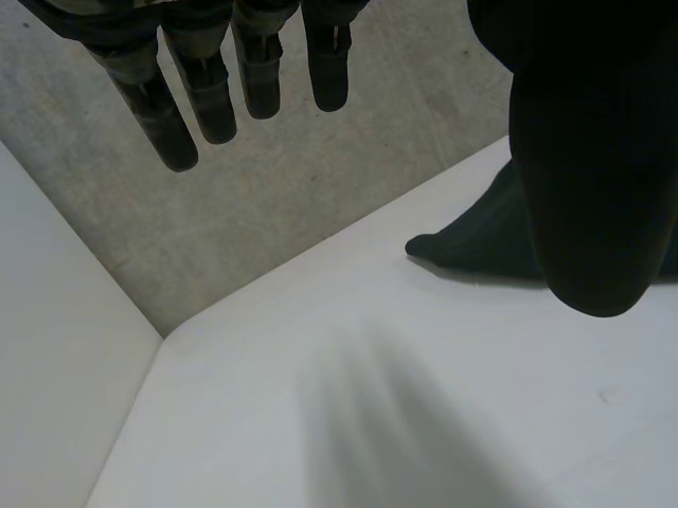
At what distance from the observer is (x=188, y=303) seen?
0.702 m

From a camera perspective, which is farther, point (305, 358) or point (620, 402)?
point (305, 358)

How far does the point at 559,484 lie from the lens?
191 mm

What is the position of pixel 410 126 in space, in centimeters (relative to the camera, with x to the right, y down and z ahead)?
(11.5, -21.4, 67.6)

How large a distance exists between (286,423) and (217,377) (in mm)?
159

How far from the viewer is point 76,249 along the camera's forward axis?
0.604 meters

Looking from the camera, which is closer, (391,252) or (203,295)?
(391,252)

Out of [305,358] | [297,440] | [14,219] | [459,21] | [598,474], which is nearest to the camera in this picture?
[598,474]

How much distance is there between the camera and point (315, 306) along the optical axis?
0.494 meters

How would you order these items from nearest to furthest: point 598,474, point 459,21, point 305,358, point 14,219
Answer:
point 598,474 → point 305,358 → point 14,219 → point 459,21

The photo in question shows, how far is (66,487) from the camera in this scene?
0.360m

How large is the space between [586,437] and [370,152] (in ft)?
1.790

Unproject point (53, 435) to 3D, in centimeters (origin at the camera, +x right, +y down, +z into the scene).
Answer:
(-26.3, 16.4, 37.9)

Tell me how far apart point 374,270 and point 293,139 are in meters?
0.278

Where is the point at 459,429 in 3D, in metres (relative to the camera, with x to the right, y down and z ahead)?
(0.070, 0.101, 0.244)

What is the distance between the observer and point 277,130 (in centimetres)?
64.4

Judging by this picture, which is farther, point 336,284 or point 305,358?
point 336,284

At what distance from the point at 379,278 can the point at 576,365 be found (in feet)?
0.819

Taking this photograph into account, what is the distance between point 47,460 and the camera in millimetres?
358

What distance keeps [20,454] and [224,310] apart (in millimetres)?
329

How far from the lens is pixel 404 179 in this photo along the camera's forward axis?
0.701 m

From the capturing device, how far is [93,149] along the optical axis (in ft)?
2.001

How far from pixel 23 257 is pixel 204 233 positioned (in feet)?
0.807
